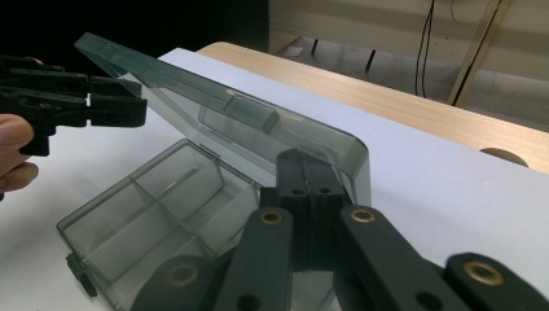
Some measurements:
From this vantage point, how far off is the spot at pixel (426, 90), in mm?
1519

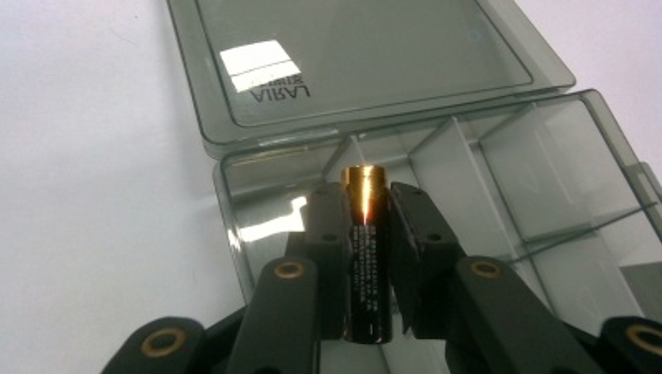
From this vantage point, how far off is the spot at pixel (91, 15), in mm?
163

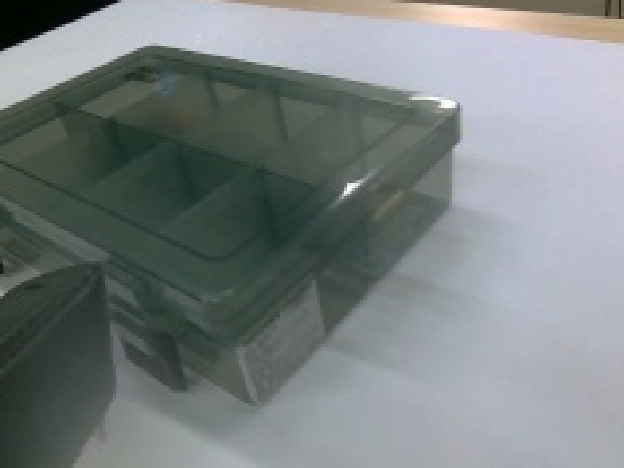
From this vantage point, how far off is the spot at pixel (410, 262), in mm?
222

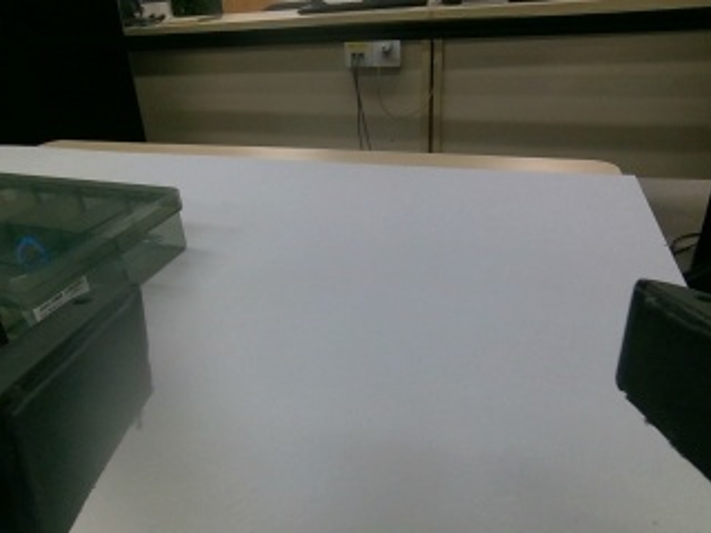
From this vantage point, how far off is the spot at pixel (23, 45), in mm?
1068

